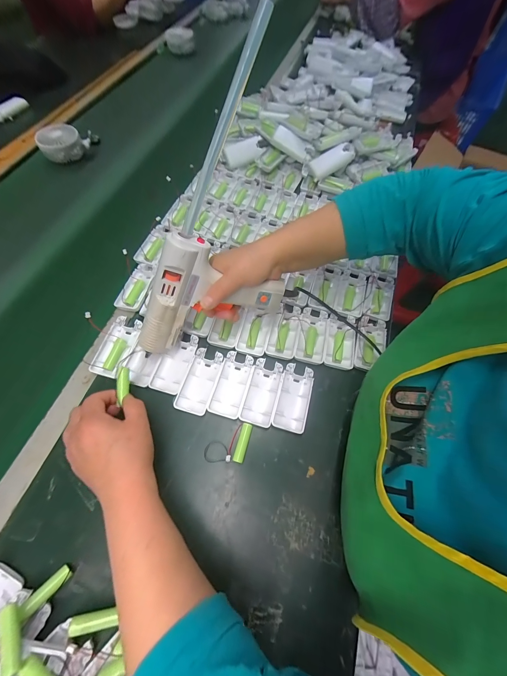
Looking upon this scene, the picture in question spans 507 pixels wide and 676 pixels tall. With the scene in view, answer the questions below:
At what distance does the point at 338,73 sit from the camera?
0.755 metres

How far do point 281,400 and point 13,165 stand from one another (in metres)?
0.762

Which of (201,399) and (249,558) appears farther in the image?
(201,399)

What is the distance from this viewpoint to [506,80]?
1307 mm

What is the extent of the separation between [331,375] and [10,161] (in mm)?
822

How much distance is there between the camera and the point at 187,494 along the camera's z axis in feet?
1.089

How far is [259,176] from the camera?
0.593 metres

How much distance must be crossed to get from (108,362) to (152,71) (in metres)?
0.953

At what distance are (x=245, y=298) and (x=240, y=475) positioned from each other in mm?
231

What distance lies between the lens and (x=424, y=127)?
1067 millimetres

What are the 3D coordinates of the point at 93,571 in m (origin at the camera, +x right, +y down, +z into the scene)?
(-0.176, 0.257, 0.295)

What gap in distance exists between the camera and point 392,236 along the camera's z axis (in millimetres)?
334

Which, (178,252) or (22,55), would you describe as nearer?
(178,252)

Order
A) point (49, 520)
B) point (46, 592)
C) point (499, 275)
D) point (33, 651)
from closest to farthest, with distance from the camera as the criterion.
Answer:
point (499, 275)
point (33, 651)
point (46, 592)
point (49, 520)

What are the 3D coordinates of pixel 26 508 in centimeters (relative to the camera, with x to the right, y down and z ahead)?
(-27.0, 20.2, 31.9)

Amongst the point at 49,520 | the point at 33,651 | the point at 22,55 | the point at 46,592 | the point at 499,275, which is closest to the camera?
the point at 499,275

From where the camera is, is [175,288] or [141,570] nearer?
[141,570]

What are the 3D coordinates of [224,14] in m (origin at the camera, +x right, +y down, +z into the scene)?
(-0.128, -1.430, 1.188)

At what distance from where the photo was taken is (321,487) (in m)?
0.345

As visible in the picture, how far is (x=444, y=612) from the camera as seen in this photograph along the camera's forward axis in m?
0.160

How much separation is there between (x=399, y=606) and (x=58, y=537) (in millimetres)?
351

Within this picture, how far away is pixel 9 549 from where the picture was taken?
30.0 centimetres

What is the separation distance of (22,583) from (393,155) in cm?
90.2
